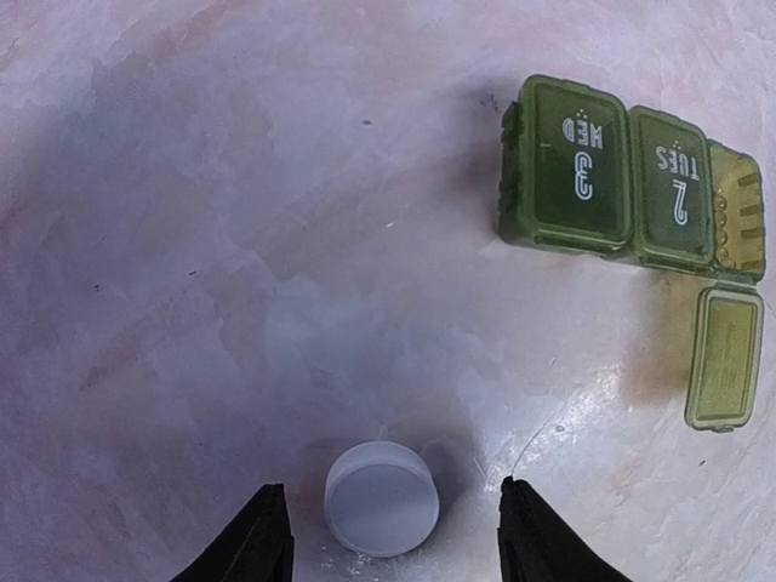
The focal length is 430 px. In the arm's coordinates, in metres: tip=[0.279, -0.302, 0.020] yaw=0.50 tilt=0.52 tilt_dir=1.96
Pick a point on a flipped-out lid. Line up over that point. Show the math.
Flipped-out lid: pixel (729, 326)
Spot straight below the gripper: (394, 502)
Offset right in the image: about 0.095 m
Offset up in the image: about 0.039 m
Image right, in the arm's axes = (cos(yaw), sin(yaw)) = (cos(0.50), sin(0.50)) = (0.878, 0.479)
Image up, in the arm's axes = (-sin(yaw), cos(yaw)) = (-0.479, 0.878)
Move = offset right * image right + offset up * image up = 0.095 * (0.878, 0.479) + 0.039 * (-0.479, 0.878) = (0.065, 0.080) m
Goal = tip + move = (0.279, -0.302) + (0.065, 0.080) = (0.344, -0.222) m
Length of the move = sqrt(0.065^2 + 0.080^2) = 0.103 m
Lined up already (within 0.02 m)? 0.103 >= 0.02, so no
